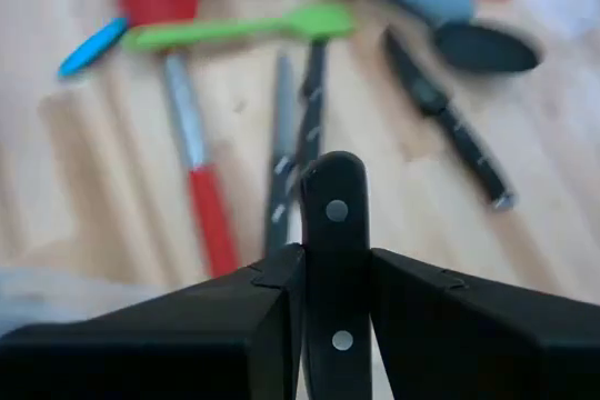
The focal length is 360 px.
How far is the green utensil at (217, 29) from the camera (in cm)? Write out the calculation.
Actual size: about 20.9 cm
Edge pixels: (123, 37), (351, 18)
Size in pixels = sqrt((351 - 123)^2 + (37 - 18)^2) = 229 px
Depth = focal length * actual size / size in pixels = 360 * 20.9 / 229 = 32.9 cm
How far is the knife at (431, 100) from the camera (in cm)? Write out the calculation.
Actual size: about 19.9 cm
Edge pixels: (383, 37), (511, 206)
Size in pixels = sqrt((511 - 383)^2 + (206 - 37)^2) = 212 px
Depth = focal length * actual size / size in pixels = 360 * 19.9 / 212 = 33.8 cm
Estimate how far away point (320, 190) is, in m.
0.096
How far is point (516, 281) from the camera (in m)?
0.310
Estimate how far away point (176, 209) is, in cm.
26.7
